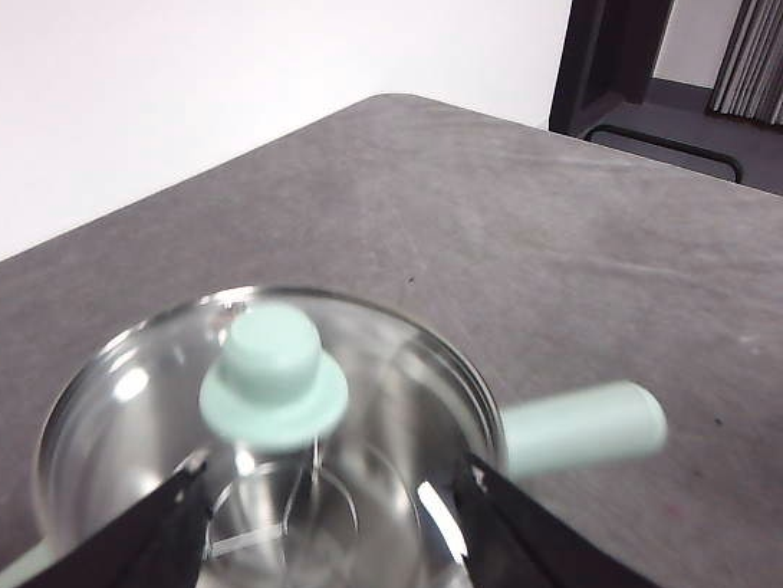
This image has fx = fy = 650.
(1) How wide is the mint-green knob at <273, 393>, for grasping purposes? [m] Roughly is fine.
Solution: 0.04
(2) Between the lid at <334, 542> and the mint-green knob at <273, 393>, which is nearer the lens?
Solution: mint-green knob
